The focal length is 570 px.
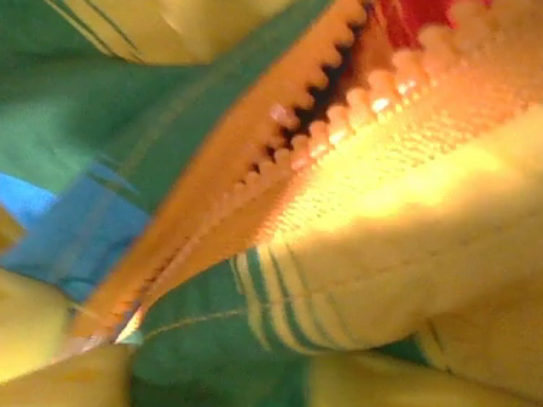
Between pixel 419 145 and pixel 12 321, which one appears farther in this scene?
pixel 12 321

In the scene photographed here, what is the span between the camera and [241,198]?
0.080 metres

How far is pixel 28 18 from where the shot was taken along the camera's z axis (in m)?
0.124

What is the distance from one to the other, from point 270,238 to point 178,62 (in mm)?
58

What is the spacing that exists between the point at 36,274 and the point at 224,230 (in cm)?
3.4

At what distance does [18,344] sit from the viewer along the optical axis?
8.5 centimetres

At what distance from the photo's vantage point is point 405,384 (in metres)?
0.078

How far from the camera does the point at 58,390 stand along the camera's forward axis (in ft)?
0.243

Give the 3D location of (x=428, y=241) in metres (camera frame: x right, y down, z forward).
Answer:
(0.017, 0.004, 0.063)

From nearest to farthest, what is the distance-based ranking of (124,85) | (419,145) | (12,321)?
1. (419,145)
2. (12,321)
3. (124,85)

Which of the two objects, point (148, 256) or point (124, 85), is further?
point (124, 85)

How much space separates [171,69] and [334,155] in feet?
0.176

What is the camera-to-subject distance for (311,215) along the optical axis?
70 millimetres

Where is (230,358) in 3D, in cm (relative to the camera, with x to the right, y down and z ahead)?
(-0.6, 2.1, 7.8)

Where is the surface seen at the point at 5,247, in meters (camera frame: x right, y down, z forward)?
(-0.045, 0.008, 0.092)

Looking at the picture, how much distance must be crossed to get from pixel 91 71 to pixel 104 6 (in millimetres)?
16

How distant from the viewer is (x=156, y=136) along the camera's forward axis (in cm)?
8.9

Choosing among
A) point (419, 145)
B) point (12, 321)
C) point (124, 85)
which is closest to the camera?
point (419, 145)

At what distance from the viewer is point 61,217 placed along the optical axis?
3.52 inches

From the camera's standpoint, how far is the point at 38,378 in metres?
0.077

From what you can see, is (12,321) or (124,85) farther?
(124,85)

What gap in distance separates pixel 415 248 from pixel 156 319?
4.1cm
